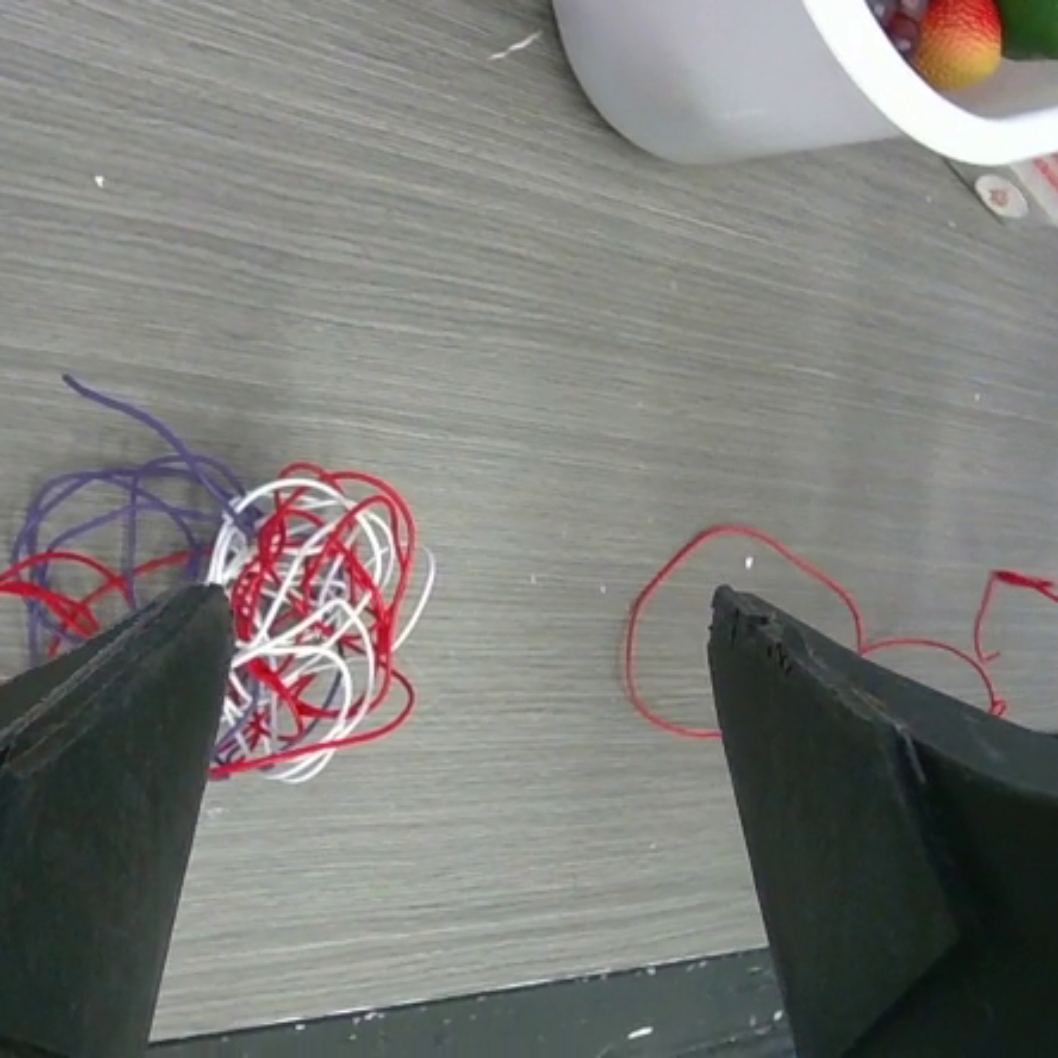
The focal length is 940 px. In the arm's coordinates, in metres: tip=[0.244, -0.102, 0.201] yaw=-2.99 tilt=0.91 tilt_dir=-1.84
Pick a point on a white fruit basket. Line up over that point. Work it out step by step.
White fruit basket: at (720, 34)
Spot straight below the gripper: (259, 526)
Error right in the image ≈ 0.123 m
Error up in the image ≈ 0.141 m
Image right, in the arm's axes = (cos(yaw), sin(yaw)) = (cos(-2.99), sin(-2.99)) = (-0.989, -0.151)
Image up, in the arm's axes = (-sin(yaw), cos(yaw)) = (0.151, -0.989)
Move = error right × image right + error up × image up = 0.123 × (-0.989, -0.151) + 0.141 × (0.151, -0.989) = (-0.100, -0.158) m
New position = tip + move = (0.244, -0.102) + (-0.100, -0.158) = (0.144, -0.260) m
Distance to move = √((-0.100)² + (-0.158)²) = 0.187 m
Lined up before moving (within 0.02 m)? 0.187 ≥ 0.02, so no
